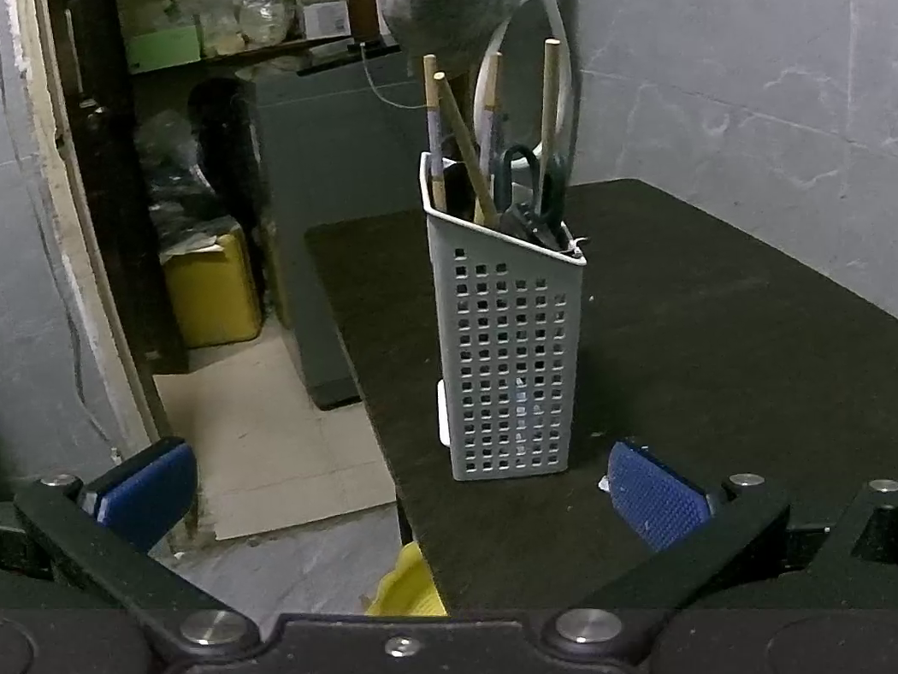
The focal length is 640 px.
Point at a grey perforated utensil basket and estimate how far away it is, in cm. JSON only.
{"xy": [506, 295], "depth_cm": 32.8}
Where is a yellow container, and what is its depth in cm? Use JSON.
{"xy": [212, 291], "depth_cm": 196.2}
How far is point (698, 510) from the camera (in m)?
0.10
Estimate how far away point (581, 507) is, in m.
0.36
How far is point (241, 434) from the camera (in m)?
1.66
